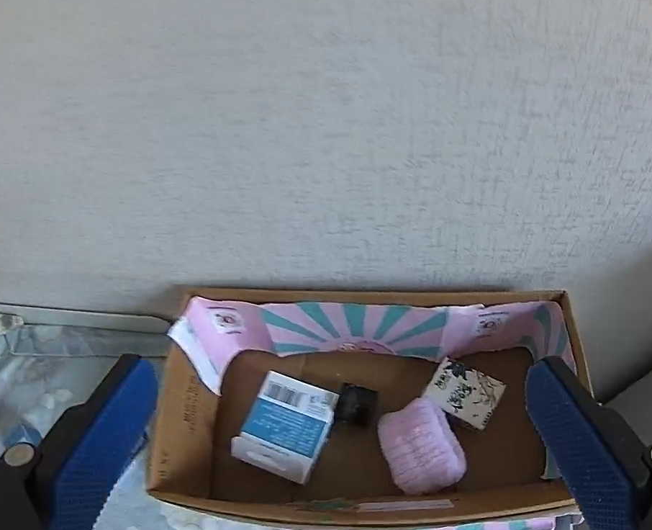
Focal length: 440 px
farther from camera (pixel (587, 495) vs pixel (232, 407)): Pixel (232, 407).
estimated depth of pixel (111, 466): 8 centimetres.
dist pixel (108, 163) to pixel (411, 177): 19 centimetres.
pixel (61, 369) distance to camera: 41 centimetres.
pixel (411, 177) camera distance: 26 centimetres.
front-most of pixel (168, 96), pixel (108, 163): Pixel (168, 96).
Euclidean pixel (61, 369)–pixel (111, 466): 41 centimetres.
